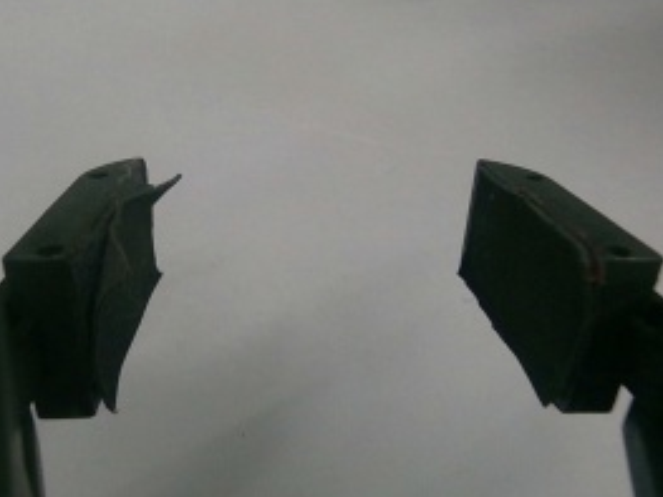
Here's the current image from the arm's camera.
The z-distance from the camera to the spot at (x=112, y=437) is 0.126 m.
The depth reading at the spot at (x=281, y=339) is 0.149 m.
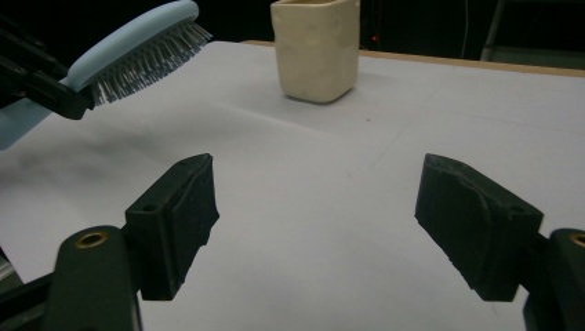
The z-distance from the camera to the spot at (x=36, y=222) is 0.228 m.
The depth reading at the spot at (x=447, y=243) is 0.086 m.
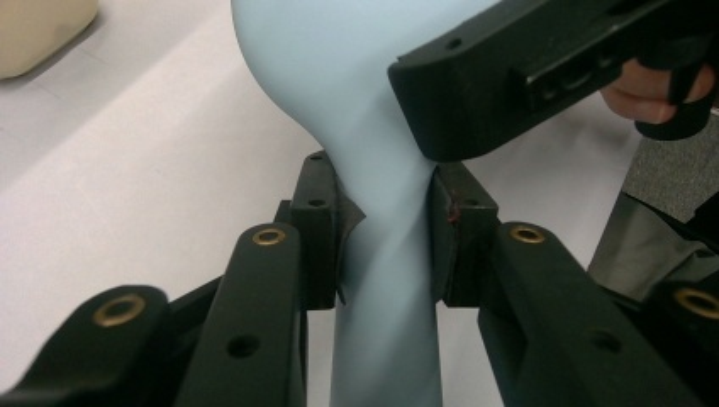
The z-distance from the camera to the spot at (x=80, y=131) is 0.193 m.
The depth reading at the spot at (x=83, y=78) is 0.207 m.
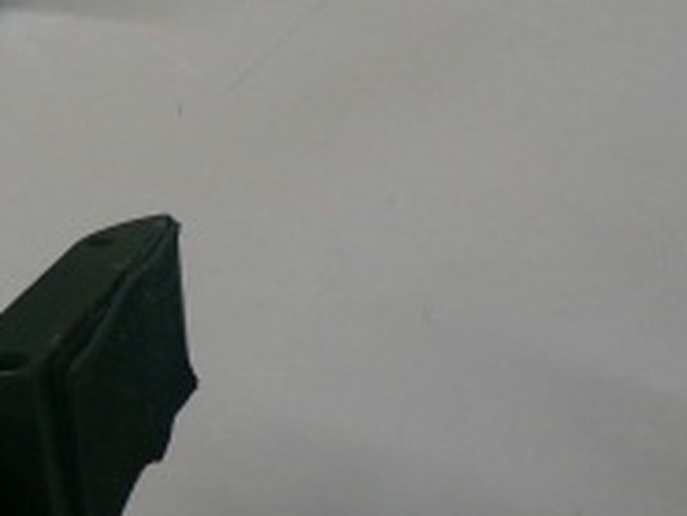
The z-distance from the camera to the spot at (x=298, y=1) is 0.312 m.
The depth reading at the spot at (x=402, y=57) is 0.269 m.
